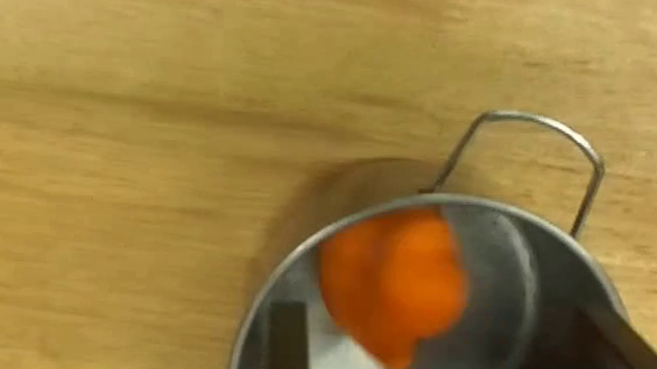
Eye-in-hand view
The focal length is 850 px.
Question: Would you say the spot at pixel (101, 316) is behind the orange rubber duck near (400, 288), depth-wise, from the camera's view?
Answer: Yes

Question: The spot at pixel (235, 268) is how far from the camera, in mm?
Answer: Approximately 255 mm

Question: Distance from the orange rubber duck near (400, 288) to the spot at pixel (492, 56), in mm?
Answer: Approximately 74 mm

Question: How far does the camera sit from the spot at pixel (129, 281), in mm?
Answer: Approximately 255 mm

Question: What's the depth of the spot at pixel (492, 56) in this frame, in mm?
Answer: Approximately 245 mm

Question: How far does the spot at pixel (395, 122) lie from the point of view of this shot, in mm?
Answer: Approximately 248 mm

